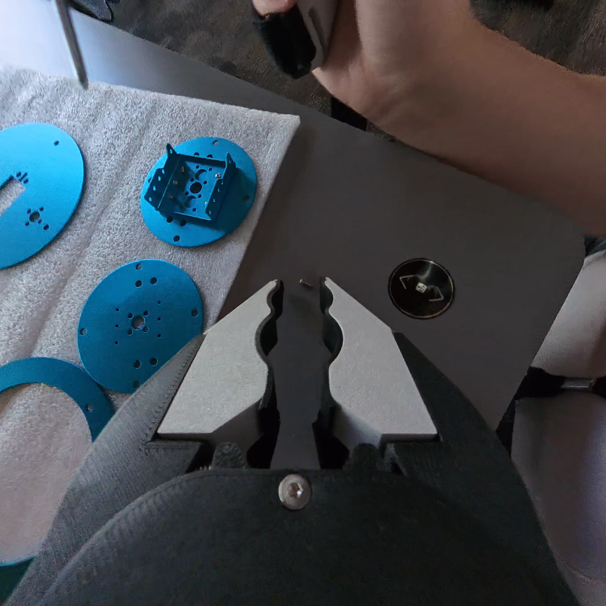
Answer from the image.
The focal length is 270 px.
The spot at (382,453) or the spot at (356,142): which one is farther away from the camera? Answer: The spot at (356,142) is farther.
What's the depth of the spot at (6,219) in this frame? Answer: It's about 191 millimeters away.
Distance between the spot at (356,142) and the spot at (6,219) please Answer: That's roughly 250 millimeters.
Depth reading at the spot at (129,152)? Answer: Depth: 194 millimeters.
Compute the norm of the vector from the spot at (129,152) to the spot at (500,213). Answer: The distance is about 248 millimeters.
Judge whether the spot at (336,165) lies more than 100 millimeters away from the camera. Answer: Yes.
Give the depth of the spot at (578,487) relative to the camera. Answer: Close to 138 millimeters.
